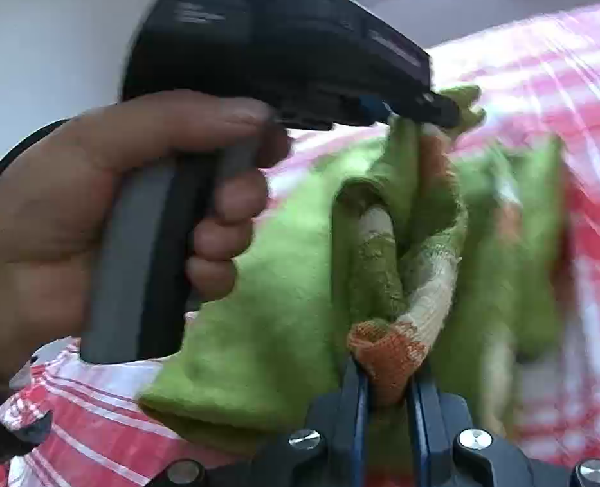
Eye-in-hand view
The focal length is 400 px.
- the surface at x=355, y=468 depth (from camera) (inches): 2.7
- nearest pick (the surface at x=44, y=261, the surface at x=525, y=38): surface at x=44, y=261
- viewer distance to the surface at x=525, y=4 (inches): 58.5
